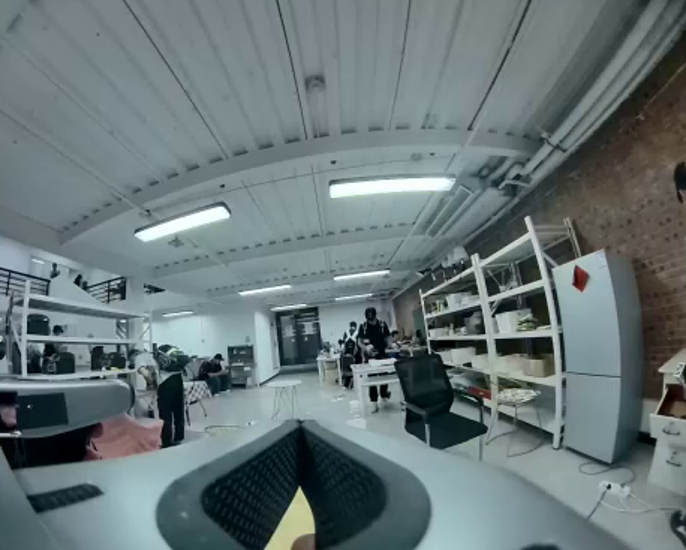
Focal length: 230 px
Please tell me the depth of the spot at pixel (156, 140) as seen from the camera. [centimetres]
The spot at pixel (156, 140) sits about 138.5 centimetres away.
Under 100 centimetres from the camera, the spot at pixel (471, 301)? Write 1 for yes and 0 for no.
0
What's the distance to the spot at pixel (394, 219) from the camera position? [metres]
Approximately 3.540 metres.
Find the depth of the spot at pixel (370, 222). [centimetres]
About 355.1 centimetres.
